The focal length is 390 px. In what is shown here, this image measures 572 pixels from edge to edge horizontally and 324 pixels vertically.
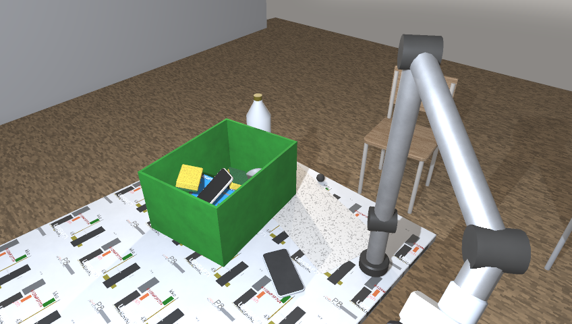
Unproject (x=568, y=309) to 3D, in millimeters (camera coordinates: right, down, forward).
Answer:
(1493, 780, 2058)

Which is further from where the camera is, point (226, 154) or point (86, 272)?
point (226, 154)

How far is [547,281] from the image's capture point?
220.8cm

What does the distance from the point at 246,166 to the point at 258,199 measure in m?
0.314

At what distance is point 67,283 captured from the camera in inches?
42.11

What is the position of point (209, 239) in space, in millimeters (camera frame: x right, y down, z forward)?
(-214, 218, 1089)

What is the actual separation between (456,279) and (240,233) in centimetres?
69.1

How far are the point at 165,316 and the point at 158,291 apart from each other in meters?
0.085

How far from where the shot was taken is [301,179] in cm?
147.1

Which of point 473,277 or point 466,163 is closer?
point 473,277

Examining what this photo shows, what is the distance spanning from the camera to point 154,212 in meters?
1.194

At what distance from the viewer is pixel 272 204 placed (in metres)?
1.264

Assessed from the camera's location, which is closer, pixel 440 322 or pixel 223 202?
pixel 440 322

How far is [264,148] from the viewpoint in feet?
4.475

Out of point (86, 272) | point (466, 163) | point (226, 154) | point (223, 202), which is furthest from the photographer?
point (226, 154)

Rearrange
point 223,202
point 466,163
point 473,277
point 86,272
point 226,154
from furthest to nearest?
point 226,154 > point 86,272 > point 223,202 > point 466,163 > point 473,277

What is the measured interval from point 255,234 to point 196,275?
0.740 feet

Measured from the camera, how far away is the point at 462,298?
0.545 meters

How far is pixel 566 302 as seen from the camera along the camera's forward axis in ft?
6.879

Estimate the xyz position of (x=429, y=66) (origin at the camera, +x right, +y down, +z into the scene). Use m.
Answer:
(0.250, -0.167, 0.679)

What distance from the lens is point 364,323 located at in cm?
198.3

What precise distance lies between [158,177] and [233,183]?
23.9 cm

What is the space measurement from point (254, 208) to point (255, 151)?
291mm
